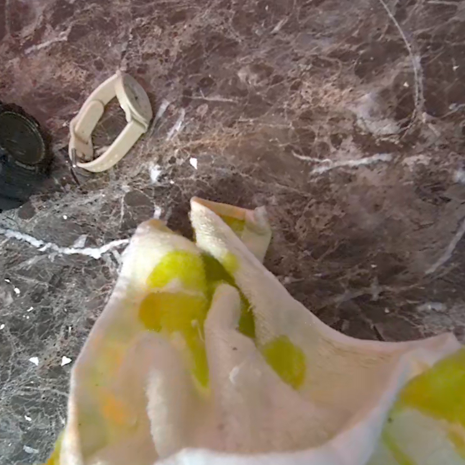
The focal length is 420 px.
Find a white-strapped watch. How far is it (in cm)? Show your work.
Pixel: (124, 89)
Edges: (74, 162), (141, 86)
Size in pixels = sqrt((141 - 74)^2 + (162 - 86)^2) = 101 px
Physical size: about 7.1 cm
Distance from the camera = focal length * physical size / size in pixels = 420 * 7.1 / 101 = 29.5 cm
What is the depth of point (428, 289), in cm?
23.9
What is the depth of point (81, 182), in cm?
32.0
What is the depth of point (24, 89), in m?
0.348
